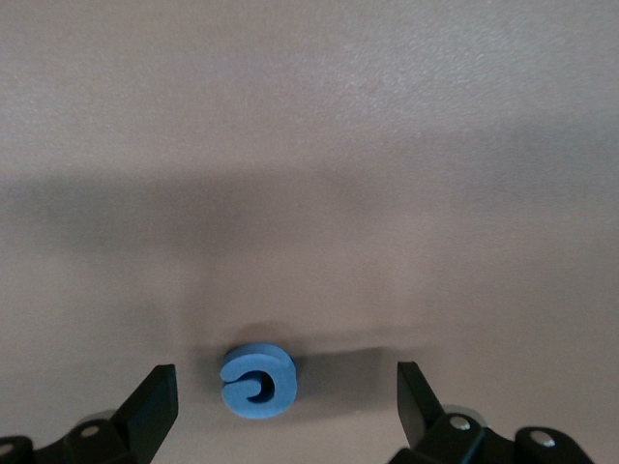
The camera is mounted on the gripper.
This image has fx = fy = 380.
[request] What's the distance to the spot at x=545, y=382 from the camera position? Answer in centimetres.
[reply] In camera coordinates, the spot at x=545, y=382 has a depth of 16.4 cm.
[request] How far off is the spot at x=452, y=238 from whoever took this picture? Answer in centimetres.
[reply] The depth of the spot at x=452, y=238 is 14.6 cm.
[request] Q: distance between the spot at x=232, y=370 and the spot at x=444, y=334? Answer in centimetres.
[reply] A straight line from the spot at x=232, y=370 to the spot at x=444, y=334 would be 8.8 cm long.
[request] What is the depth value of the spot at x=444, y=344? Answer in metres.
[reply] The range from the camera to the spot at x=444, y=344 is 0.157 m.
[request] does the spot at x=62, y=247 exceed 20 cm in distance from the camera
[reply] Nope
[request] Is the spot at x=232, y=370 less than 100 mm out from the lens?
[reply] Nope
